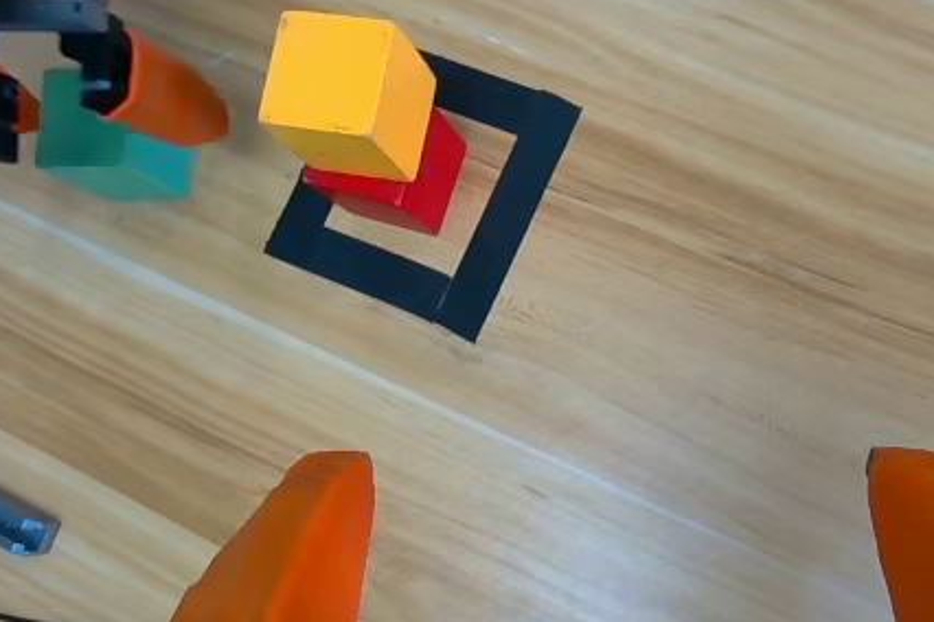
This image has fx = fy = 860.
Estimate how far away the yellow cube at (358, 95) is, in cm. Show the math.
Real size ≈ 5.3 cm
Opposite edges: (267, 80), (431, 107)
Size in pixels = √((431 − 267)² + (107 − 80)²) = 166 px
Depth = focal length × real size / size in pixels = 860 × 5.3 / 166 = 27.5 cm
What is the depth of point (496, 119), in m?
0.345
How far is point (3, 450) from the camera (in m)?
0.375
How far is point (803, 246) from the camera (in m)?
0.320
